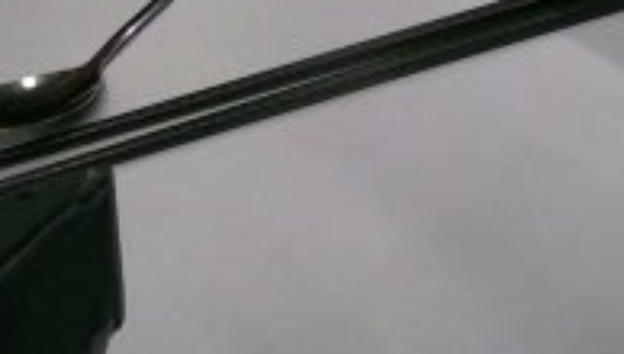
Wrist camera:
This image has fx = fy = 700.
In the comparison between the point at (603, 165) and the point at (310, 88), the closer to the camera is the point at (603, 165).
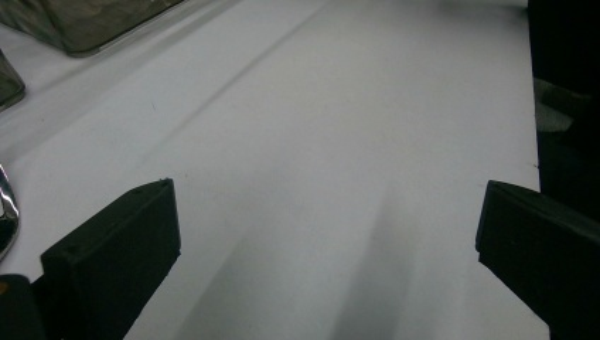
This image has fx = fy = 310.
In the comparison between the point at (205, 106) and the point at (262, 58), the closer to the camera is the point at (205, 106).
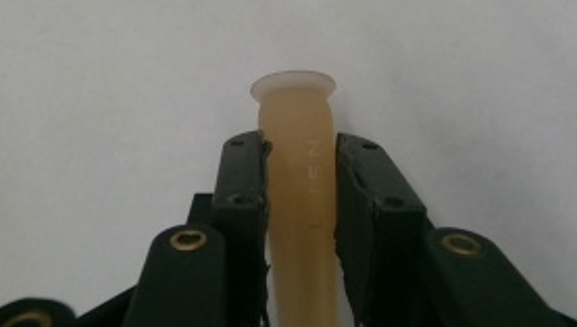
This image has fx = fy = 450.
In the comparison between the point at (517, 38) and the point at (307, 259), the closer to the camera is the point at (307, 259).
